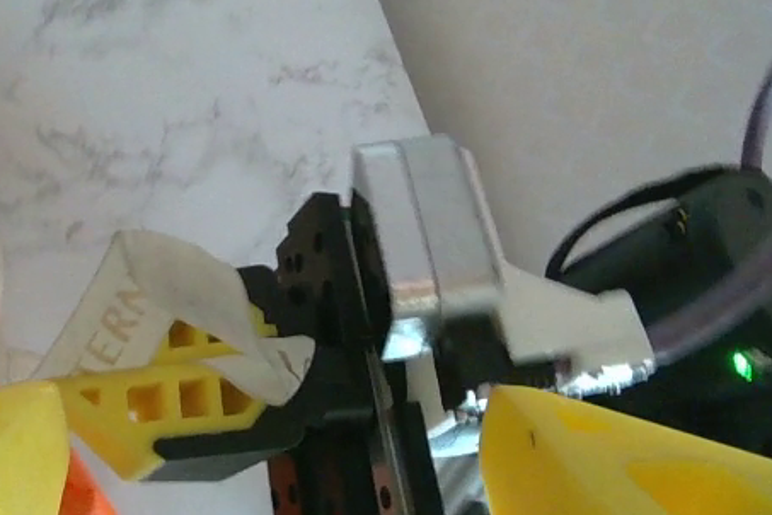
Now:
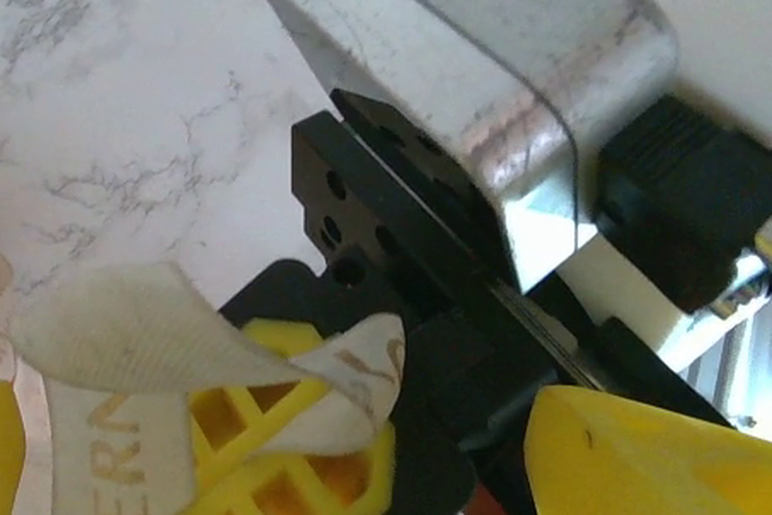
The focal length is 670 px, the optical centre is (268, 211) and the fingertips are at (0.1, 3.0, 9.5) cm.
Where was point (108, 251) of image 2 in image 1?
[66, 203]
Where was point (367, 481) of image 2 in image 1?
[244, 409]
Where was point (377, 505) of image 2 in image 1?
[242, 423]
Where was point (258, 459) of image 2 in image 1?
[195, 365]
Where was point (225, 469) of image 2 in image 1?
[172, 360]
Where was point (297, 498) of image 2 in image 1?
[200, 396]
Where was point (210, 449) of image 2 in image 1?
[168, 345]
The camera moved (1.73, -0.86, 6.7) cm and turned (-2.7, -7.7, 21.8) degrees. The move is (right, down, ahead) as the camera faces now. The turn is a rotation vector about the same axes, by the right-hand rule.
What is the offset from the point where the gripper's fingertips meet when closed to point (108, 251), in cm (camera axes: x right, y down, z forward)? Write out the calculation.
In image 1: (66, 203)
Lens distortion: small
With the camera's turn undone = (66, 203) rotated by (2.7, 7.7, -21.8) degrees = (164, 230)
Disparity in x = 164 - 108 = 56 px
Pixels from centre = 164 - 268 = -104 px
Depth = (focal length * move right - pixels from centre * move ahead) / disparity = (670 * 1.73 - (-104) * 6.7) / 56 = (1159.1 - (-696.8)) / 56 = 1855.9 / 56 = 33.1 cm
Right of the camera = (x - centre x) * depth / focal length = (108 - 268) * 33.1 / 670 = -7.9 cm
Down from the camera = (y - centre y) * depth / focal length = (251 - 211) * 33.1 / 670 = 2.0 cm
Offset = (right, down, depth) - fingertips = (-7.9, 2.0, 33.1) - (0.1, 3.0, 9.5) = (-8.0, -1.0, 23.6) cm
Between the fingers? no
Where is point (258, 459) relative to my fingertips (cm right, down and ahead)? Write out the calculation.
In image 1: (195, 365)
Lens distortion: small
With the camera's turn undone = (195, 365) rotated by (2.7, 7.7, -21.8) degrees = (339, 332)
Disparity in y = 332 - 459 = -127 px
Pixels from centre = 332 - 211 = 121 px
Depth = (focal length * move down - pixels from centre * move ahead) / disparity = (670 * (-0.86) - 121 * 6.7) / (-127) = (-576.2 - 810.7) / (-127) = -1386.9 / (-127) = 10.9 cm
Right of the camera = (x - centre x) * depth / focal length = (258 - 268) * 10.9 / 670 = -0.2 cm
Down from the camera = (y - centre y) * depth / focal length = (459 - 211) * 10.9 / 670 = 4.0 cm
Offset = (right, down, depth) - fingertips = (-0.2, 4.0, 10.9) - (0.1, 3.0, 9.5) = (-0.3, 1.0, 1.4) cm
Between the fingers? maybe
